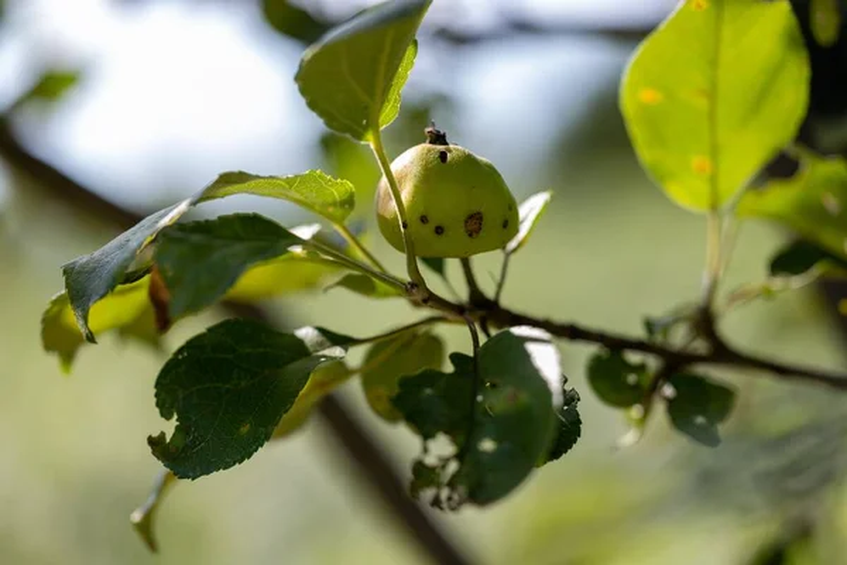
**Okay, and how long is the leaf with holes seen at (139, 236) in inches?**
2.9in

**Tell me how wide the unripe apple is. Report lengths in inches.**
1.4in

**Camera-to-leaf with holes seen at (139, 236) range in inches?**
13.8in

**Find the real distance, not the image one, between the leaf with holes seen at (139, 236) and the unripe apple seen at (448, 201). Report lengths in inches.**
3.1in

